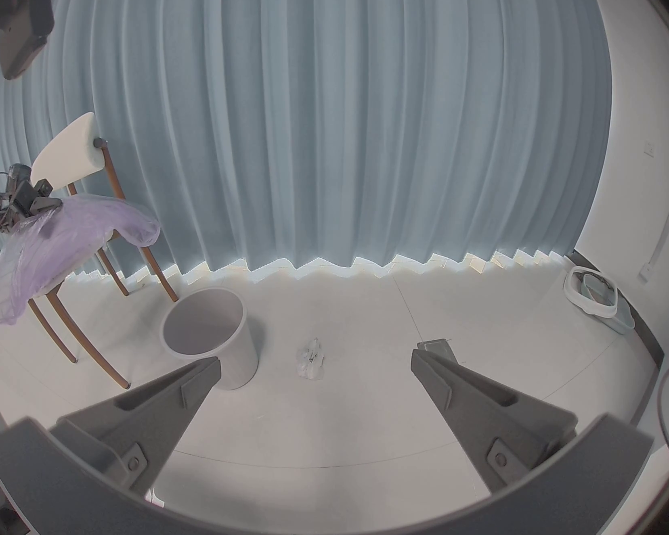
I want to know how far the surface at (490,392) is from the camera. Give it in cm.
About 5.3 cm
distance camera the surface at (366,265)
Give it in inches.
About 38.9 in
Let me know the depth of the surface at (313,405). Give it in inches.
About 20.0 in
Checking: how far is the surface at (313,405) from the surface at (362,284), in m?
About 0.513 m
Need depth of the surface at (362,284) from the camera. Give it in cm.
About 88.7 cm
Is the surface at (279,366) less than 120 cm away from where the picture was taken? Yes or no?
Yes
